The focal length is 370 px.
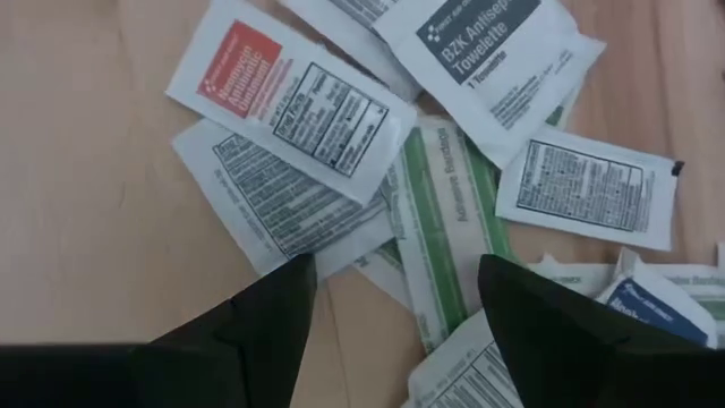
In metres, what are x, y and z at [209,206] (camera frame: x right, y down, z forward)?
(-0.044, 0.001, 0.104)

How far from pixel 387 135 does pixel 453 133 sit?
0.066 ft

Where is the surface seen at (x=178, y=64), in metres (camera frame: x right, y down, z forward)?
(-0.051, -0.039, 0.101)

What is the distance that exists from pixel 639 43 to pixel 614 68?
0.012m

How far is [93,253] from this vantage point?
100 mm

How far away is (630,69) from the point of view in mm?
120

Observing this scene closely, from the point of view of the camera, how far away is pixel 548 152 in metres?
0.115

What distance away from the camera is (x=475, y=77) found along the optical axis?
0.360 ft

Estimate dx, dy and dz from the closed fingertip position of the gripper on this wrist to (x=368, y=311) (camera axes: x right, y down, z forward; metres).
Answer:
(-0.009, 0.014, 0.002)

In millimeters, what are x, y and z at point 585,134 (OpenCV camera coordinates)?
(72, -23, 119)

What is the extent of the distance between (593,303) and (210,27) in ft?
0.379

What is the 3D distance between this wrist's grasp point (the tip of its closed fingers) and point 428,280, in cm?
1.1

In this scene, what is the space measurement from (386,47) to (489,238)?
66mm

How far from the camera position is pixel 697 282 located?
0.126 metres

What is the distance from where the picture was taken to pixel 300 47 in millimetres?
104

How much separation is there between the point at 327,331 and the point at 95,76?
0.315 feet

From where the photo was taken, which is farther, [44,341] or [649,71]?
[649,71]

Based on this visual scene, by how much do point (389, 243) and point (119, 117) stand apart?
0.083 m

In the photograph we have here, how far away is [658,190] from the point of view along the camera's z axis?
12.3 cm

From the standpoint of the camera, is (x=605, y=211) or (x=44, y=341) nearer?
(x=44, y=341)

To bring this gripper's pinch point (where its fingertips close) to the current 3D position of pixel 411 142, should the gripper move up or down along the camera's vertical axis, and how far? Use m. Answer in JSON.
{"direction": "up", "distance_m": 0.037}

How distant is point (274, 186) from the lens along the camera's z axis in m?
0.106

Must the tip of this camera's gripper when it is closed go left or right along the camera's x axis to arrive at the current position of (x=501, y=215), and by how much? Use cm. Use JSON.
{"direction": "right", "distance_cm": 3.3}

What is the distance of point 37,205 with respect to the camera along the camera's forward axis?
0.322 feet
